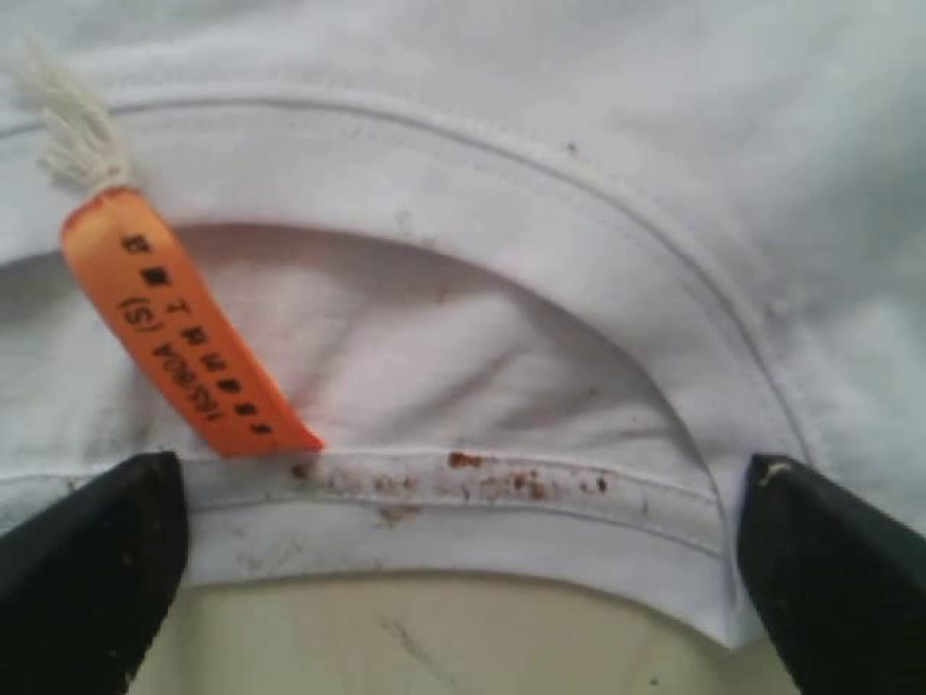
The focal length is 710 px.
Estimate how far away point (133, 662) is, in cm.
10.4
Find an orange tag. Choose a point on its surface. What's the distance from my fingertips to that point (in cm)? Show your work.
Where the fingertips would meet: pixel (470, 505), depth ≈ 12.0 cm
Orange tag: pixel (180, 326), depth ≈ 10.2 cm
Forward = object depth − fingertip depth = 10.2 − 12.0 = -1.8 cm
Right of the fingertips ≈ -4.2 cm
Down from the fingertips ≈ -3.0 cm
Distance = √(forward² + right² + down²) = √((-1.8)² + (-4.2)² + (-3.0)²) = 5.5 cm
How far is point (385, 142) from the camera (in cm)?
10.7
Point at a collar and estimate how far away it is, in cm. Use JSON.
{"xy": [478, 500], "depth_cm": 12.4}
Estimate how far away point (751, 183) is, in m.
0.110
